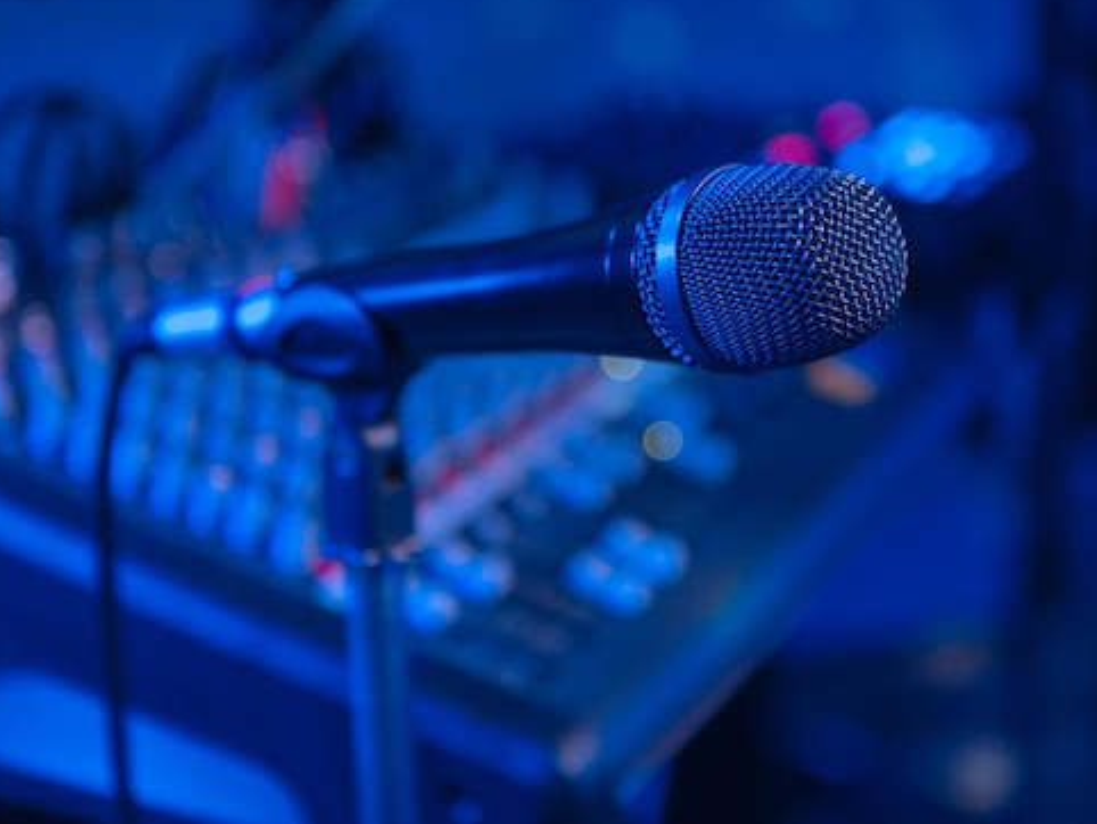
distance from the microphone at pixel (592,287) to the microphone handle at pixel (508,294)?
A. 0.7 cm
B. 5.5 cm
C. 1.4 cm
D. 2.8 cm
D. 2.8 cm
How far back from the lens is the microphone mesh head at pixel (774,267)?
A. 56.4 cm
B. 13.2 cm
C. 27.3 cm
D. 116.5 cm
A. 56.4 cm
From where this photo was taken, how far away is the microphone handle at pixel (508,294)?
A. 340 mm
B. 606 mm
B. 606 mm
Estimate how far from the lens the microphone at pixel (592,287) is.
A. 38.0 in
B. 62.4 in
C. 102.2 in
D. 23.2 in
D. 23.2 in
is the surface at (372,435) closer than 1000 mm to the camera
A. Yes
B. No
A. Yes
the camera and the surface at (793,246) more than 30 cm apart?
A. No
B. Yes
B. Yes
